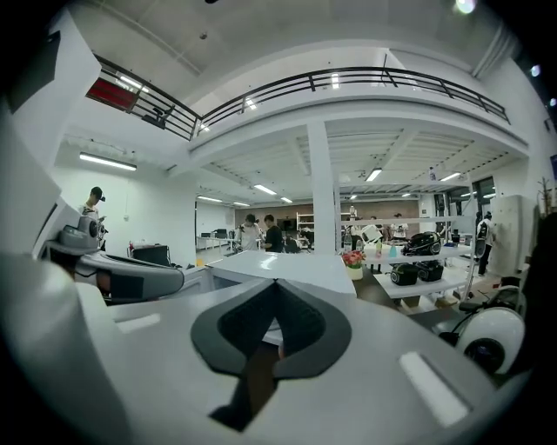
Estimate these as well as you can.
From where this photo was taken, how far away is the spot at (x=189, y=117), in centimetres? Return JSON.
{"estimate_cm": 212.8}
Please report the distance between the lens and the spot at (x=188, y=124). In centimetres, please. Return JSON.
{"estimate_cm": 213.9}
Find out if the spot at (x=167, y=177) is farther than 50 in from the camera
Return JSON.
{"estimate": true}
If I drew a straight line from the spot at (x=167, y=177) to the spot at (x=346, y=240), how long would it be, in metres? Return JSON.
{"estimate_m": 4.026}
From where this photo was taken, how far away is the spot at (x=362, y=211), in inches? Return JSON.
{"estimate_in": 176.7}
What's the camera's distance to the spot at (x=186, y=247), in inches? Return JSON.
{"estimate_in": 126.2}
